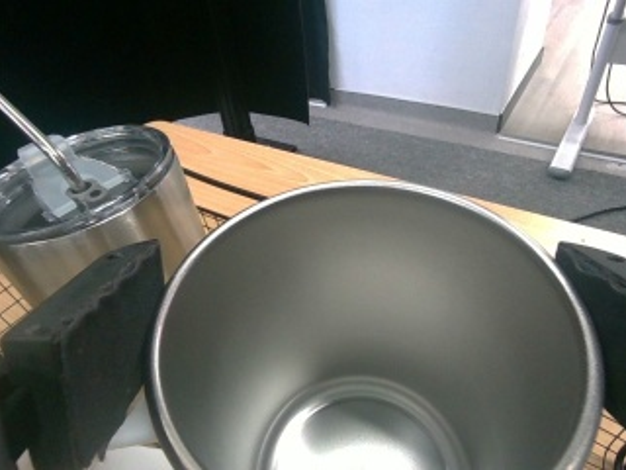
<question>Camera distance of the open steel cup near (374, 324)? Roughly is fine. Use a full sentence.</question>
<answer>The estimated depth of the open steel cup near (374, 324) from the camera is 4 inches.</answer>
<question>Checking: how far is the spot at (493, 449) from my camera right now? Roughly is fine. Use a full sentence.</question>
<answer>The depth of the spot at (493, 449) is 4 inches.</answer>
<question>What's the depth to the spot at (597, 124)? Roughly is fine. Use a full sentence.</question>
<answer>The spot at (597, 124) lies at roughly 63 inches from the camera.</answer>
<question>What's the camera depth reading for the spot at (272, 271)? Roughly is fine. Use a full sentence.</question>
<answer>The z-distance from the camera to the spot at (272, 271) is 4 inches.</answer>
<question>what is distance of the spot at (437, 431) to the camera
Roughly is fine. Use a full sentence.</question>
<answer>The spot at (437, 431) lies at roughly 4 inches from the camera.</answer>
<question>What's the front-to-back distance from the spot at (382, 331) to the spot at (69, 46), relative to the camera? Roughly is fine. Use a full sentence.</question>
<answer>The difference in camera distance, the spot at (69, 46) minus the spot at (382, 331), is 37 inches.</answer>
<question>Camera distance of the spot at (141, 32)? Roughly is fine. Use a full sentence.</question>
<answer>The distance from the camera to the spot at (141, 32) is 47 inches.</answer>
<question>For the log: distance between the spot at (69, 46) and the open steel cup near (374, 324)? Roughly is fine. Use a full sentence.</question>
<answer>The spot at (69, 46) and the open steel cup near (374, 324) are 49 inches apart.</answer>
